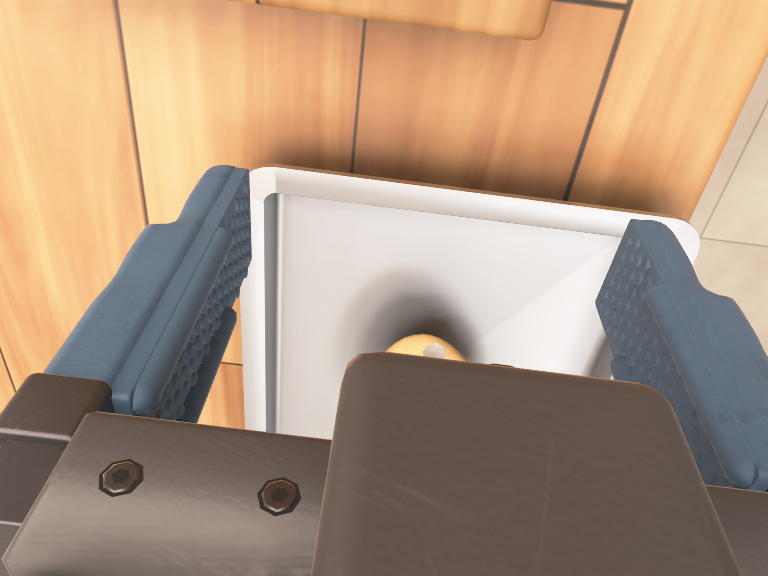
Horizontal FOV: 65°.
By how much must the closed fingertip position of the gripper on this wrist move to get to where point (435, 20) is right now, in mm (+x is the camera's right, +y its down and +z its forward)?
(8, -93, 80)

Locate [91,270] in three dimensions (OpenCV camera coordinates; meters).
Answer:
(-0.187, -0.011, 0.383)

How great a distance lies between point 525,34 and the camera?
0.239 metres

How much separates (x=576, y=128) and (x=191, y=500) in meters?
0.292

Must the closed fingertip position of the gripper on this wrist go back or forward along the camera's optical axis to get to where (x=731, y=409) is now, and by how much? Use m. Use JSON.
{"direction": "back", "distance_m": 0.057}

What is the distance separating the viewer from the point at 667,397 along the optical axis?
0.120 meters

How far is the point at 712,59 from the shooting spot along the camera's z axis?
28.7 centimetres

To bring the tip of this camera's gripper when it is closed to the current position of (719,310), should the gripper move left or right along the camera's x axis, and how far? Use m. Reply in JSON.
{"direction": "right", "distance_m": 0.055}

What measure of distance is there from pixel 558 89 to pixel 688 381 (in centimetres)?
22.5

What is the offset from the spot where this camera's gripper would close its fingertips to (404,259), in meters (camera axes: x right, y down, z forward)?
(0.000, -0.004, 0.203)

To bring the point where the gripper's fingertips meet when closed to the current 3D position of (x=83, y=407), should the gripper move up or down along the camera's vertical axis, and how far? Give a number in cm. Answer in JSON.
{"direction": "down", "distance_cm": 3.0}

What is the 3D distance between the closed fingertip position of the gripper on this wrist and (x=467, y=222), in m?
0.191

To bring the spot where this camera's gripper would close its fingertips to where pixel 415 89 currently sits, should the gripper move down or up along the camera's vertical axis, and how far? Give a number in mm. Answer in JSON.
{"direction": "up", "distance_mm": 88}

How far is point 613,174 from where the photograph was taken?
0.324m

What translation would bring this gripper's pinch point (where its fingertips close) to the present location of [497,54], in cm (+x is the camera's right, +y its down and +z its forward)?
(4.2, -10.1, 13.4)

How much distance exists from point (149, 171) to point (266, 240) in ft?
0.260

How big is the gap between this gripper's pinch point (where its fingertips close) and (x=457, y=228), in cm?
19.2

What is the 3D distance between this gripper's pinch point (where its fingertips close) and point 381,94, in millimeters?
172

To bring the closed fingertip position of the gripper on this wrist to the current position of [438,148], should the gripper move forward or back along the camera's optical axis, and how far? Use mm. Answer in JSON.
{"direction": "forward", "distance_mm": 164}

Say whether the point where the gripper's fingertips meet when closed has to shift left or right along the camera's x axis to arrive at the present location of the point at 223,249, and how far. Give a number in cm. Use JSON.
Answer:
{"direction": "left", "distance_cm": 4.5}
